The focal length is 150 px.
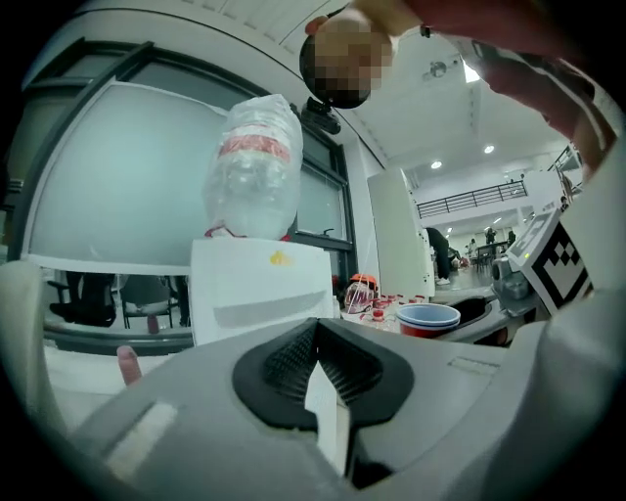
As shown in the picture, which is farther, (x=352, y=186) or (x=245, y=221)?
(x=352, y=186)

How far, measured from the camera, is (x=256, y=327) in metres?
0.24

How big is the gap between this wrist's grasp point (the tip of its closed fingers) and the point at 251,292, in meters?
0.14

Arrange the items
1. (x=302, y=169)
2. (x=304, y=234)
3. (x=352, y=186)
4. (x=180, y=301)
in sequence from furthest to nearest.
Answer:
(x=352, y=186) > (x=302, y=169) > (x=304, y=234) > (x=180, y=301)

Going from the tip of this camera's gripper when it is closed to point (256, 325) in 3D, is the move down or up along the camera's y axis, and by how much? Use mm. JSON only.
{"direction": "down", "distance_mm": 86}

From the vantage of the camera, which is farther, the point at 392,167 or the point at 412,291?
the point at 392,167

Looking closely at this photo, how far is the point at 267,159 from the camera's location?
306 millimetres

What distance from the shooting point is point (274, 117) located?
32.4 centimetres

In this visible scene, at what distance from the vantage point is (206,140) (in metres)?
0.71

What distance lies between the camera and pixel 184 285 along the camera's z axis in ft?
2.15

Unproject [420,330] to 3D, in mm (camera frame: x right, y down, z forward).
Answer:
(103, 80, 113)

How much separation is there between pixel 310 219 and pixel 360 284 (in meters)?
0.76

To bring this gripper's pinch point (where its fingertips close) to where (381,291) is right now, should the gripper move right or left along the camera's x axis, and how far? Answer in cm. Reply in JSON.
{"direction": "right", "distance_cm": 69.0}

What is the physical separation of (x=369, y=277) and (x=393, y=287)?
10.18 inches

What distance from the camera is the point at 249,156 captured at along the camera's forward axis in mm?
286

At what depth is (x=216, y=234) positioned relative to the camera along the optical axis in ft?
0.90

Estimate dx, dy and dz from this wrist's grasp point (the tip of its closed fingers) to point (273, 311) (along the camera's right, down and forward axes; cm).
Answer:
(-8.1, 6.5, 14.5)

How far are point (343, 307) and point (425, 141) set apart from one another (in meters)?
2.95

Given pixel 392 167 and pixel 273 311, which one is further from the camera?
pixel 392 167

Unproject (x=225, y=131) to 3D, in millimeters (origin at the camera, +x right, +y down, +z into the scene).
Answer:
(-243, -323, 311)

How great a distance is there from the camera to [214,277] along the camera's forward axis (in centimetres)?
17.4

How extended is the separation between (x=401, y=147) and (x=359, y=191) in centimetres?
155.9

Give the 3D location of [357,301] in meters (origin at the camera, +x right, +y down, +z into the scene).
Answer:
(0.386, 0.473, 1.217)

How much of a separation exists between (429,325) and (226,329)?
26.6 centimetres

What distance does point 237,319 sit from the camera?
8.05 inches

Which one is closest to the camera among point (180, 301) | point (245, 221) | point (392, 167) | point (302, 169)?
point (245, 221)

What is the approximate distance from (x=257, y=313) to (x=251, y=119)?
0.46 meters
